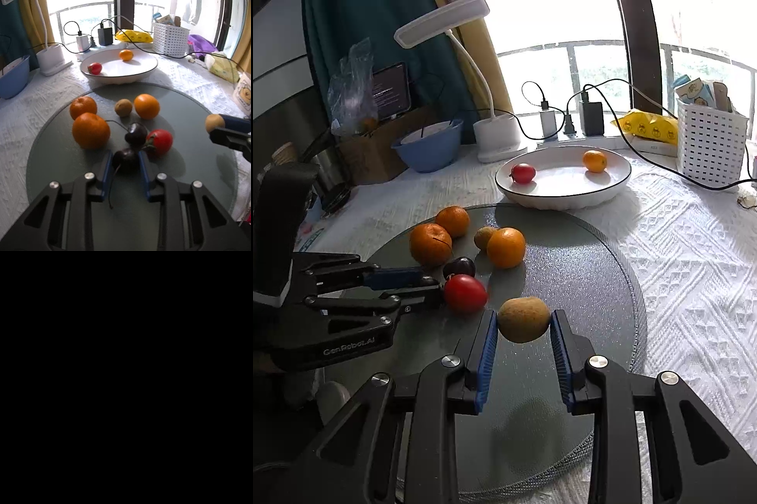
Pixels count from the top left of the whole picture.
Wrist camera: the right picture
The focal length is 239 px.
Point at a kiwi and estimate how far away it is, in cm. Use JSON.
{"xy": [523, 318], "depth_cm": 11.1}
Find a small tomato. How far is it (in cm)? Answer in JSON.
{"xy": [523, 172], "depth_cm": 30.6}
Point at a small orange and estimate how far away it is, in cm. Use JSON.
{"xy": [594, 160], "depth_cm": 29.7}
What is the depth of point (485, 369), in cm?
8.0
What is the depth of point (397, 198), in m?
0.39
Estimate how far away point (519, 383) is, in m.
0.13
